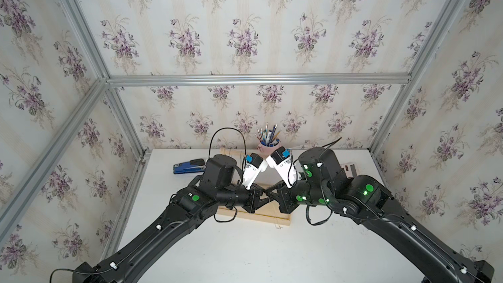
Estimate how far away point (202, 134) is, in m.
1.19
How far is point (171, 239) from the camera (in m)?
0.57
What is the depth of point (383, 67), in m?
0.96
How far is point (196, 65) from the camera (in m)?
0.95
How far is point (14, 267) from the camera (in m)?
0.60
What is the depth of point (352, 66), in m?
0.96
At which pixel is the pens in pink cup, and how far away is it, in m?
(268, 137), 1.137 m
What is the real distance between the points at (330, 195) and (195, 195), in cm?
28.4
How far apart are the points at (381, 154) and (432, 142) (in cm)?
32.9
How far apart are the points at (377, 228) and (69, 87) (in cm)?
97.5
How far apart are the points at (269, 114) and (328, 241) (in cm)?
60.4
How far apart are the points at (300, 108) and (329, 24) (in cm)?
34.4
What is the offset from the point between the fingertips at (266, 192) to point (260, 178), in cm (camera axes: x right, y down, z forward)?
-1.7, -3.8, -3.0
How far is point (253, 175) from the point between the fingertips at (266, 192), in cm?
6.6
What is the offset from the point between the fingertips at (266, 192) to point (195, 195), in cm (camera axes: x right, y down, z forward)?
-16.4, -0.2, -12.1
